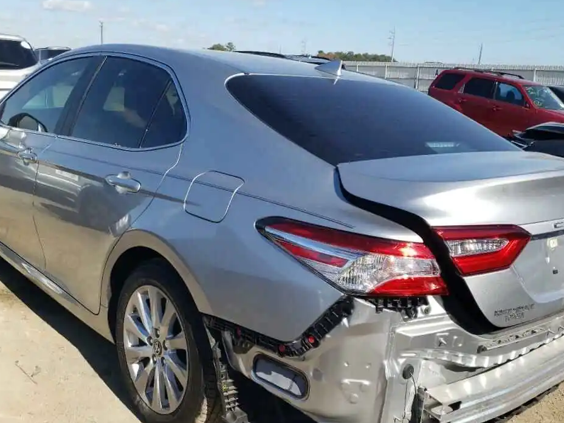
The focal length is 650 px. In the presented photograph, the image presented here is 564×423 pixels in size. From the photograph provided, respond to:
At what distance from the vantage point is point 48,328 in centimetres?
406

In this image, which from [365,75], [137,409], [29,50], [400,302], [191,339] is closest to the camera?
[400,302]

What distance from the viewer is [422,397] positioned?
2.08 metres

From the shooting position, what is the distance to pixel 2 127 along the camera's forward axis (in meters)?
4.47

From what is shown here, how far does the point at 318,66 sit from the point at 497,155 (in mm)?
1129

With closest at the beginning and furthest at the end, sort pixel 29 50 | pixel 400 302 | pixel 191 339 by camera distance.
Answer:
pixel 400 302
pixel 191 339
pixel 29 50

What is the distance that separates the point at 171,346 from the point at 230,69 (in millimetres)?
1258

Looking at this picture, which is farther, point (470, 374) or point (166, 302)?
point (166, 302)

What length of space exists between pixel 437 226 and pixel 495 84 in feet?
43.7

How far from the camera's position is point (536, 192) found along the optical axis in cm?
226

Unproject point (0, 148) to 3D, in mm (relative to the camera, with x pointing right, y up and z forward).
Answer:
(-1846, 410, 4321)

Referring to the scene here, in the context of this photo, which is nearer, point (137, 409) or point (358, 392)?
point (358, 392)

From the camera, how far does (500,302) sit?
2.13 meters

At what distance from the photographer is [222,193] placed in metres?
2.46

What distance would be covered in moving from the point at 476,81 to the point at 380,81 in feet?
39.4

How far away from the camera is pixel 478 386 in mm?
2231

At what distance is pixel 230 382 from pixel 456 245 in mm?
999

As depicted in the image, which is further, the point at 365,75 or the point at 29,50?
the point at 29,50

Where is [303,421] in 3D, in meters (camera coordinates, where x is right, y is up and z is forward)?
(0.08, -0.75, 2.29)

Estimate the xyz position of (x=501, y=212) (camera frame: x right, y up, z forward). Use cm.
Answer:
(73, 0, 214)

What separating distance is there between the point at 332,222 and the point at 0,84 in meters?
8.01

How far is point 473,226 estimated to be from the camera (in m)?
2.07

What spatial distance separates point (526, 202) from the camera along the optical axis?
2215mm
